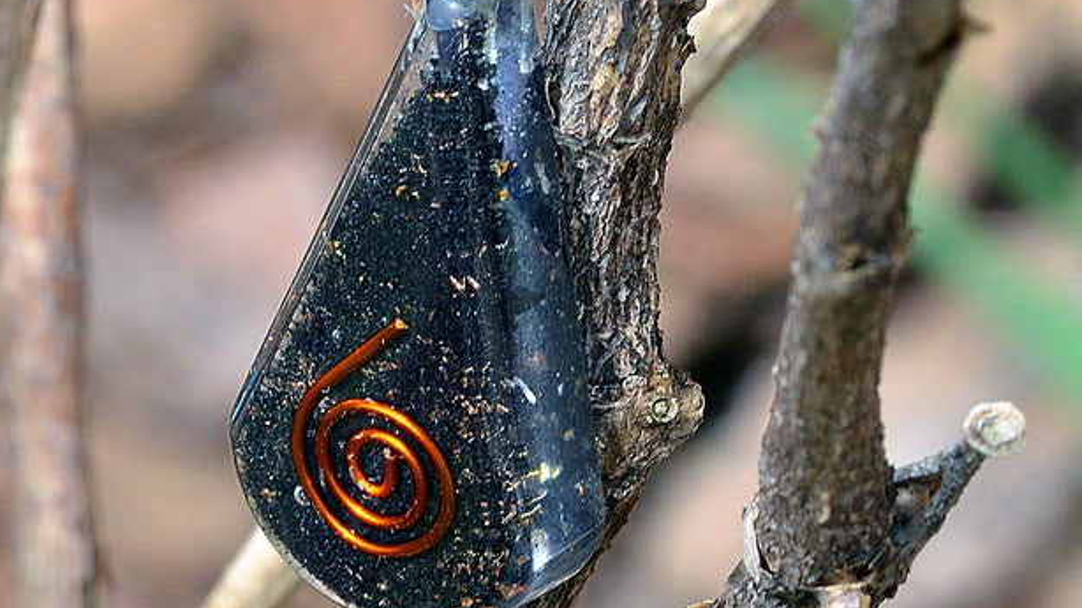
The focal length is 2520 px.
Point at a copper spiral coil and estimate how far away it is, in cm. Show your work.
Pixel: (353, 473)
Endpoints: (332, 367), (409, 556)
Apparent span = √((409 − 332)² + (556 − 367)²) = 204 px
True span ≈ 1.6 cm
Distance = focal length × true span / apparent span = 2520 × 1.6 / 204 = 19.8 cm
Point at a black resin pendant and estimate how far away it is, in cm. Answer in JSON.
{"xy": [432, 348], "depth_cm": 19.2}
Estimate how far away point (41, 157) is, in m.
0.281
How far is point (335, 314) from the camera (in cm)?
19.5
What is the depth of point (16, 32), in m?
0.257
